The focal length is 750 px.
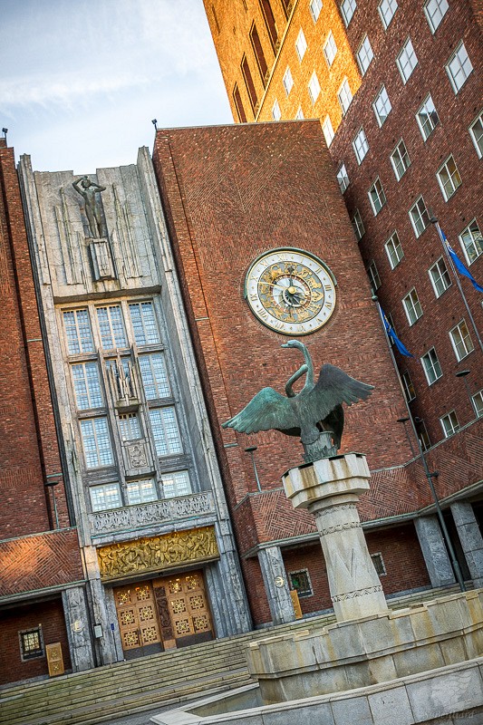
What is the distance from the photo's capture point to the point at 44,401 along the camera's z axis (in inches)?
1186

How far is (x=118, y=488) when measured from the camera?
32.0 m

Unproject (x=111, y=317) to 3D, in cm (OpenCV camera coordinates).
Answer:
(-604, -209, 3481)

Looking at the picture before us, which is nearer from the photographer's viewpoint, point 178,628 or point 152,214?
point 178,628

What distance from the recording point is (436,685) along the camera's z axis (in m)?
10.8

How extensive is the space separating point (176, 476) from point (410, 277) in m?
13.3

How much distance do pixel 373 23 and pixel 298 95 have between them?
10.8 m

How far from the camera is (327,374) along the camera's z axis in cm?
1513

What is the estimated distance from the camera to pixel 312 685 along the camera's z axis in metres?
12.5

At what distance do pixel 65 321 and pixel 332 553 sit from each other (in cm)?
2305

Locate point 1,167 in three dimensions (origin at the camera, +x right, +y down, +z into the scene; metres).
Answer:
(-11.04, -8.98, 34.38)

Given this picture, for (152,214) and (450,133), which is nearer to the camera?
(450,133)

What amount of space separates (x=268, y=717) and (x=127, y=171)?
3031 cm

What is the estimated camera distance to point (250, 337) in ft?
105

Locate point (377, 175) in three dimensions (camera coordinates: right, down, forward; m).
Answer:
(6.14, -8.45, 33.75)

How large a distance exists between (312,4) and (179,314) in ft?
63.7

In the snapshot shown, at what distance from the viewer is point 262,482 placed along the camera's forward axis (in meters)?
29.6

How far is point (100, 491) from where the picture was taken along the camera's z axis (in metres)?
31.8

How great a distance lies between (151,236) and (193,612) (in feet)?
56.4

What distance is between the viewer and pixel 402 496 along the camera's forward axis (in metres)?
29.1
